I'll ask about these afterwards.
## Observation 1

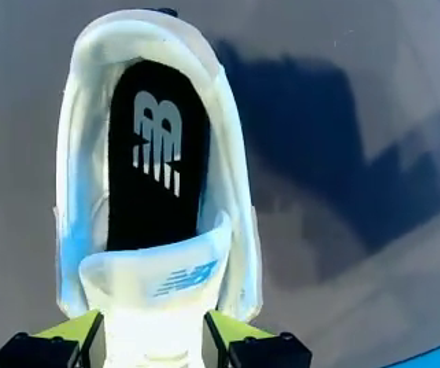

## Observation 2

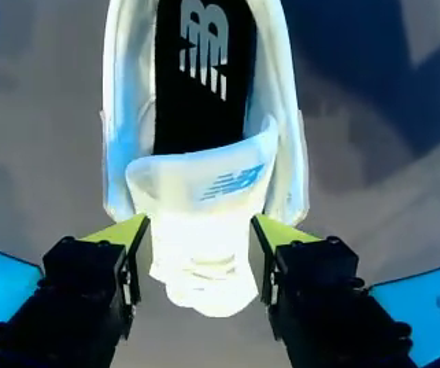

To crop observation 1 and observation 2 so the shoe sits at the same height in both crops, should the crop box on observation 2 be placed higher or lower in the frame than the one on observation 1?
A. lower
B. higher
B
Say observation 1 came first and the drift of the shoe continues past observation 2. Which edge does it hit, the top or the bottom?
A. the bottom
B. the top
B
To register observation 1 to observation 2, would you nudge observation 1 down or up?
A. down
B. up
B
